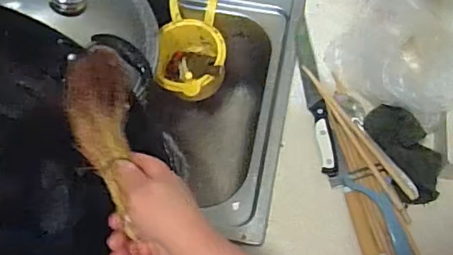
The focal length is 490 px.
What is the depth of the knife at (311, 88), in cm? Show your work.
Edges: (299, 24), (334, 181)
Physical span across the line of sight ~ 22.4 cm
Apparent span = sqrt((334 - 299)**2 + (181 - 24)**2) = 161 px
Depth = focal length * physical span / apparent span = 490 * 22.4 / 161 = 68.2 cm
